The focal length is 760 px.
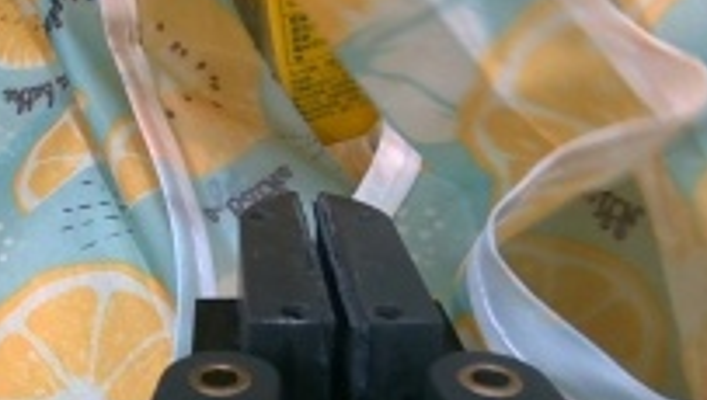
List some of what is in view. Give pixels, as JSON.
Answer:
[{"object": "yellow packet", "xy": [315, 53]}]

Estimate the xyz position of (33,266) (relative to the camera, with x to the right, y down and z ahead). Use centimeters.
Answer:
(-6.7, 1.4, 15.0)

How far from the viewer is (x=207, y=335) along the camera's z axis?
87 millimetres

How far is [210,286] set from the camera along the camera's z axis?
0.14 metres

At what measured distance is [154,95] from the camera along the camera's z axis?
159mm

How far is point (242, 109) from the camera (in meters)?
0.16

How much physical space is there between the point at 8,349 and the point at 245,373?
88 mm

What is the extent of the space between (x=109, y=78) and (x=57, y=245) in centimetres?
3.8

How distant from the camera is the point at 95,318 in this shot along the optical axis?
0.457ft

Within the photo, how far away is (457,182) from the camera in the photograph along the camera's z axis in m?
0.14

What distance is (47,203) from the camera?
158 millimetres

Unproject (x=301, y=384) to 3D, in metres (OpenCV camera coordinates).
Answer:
(-0.006, 0.019, 0.079)

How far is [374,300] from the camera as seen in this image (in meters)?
0.08

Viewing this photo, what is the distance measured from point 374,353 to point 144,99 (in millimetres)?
100
